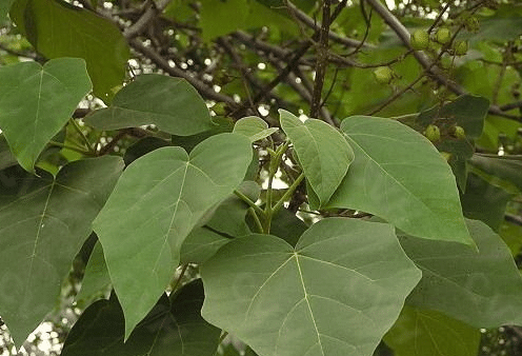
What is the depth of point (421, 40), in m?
2.485
